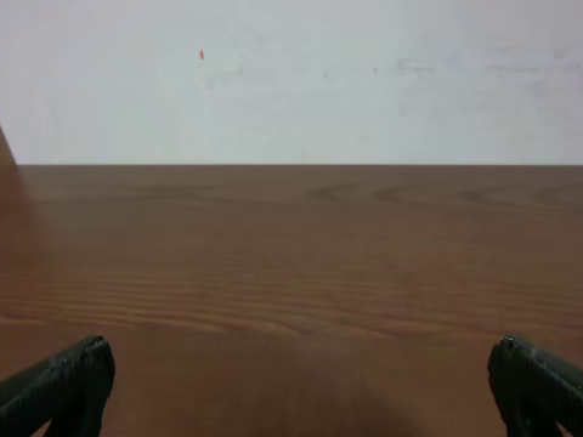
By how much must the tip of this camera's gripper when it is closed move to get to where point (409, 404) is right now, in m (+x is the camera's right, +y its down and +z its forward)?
(0.078, 0.092, 0.167)

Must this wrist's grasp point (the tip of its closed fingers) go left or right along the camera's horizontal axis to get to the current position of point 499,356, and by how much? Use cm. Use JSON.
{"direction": "right", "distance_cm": 4.7}

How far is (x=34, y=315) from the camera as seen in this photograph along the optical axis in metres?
0.36

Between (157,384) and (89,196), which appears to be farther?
(89,196)

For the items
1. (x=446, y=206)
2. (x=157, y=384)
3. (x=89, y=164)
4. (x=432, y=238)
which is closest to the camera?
(x=157, y=384)

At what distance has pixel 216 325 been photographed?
33.6 centimetres

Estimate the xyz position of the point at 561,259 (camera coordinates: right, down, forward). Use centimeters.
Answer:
(27.4, 4.1, 38.7)

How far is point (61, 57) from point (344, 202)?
472mm

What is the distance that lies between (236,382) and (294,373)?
43 mm

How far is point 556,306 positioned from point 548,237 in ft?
0.38

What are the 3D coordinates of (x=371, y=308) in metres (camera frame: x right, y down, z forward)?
(0.070, 0.079, 0.343)

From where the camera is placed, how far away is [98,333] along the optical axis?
337 millimetres

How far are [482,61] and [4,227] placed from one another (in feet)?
2.17

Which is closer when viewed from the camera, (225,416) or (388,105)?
(225,416)

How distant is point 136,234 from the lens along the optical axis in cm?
47.2

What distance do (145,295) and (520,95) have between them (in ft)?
1.78

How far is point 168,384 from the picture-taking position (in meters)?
0.29

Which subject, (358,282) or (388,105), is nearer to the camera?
(358,282)

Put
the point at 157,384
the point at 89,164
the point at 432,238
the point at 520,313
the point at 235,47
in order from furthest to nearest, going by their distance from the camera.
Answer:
the point at 89,164 → the point at 235,47 → the point at 432,238 → the point at 520,313 → the point at 157,384

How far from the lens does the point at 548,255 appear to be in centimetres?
39.2

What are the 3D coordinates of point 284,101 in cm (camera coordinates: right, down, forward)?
(-0.9, -17.3, 58.4)

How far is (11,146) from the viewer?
2.218ft

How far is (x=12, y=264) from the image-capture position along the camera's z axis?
43.4 cm

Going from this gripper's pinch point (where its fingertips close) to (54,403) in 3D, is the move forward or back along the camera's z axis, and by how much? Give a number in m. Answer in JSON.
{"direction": "back", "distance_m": 0.021}

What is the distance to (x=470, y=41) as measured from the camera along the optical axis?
0.51 metres

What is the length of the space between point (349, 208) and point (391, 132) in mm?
163

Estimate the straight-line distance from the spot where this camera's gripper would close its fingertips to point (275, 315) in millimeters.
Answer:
253
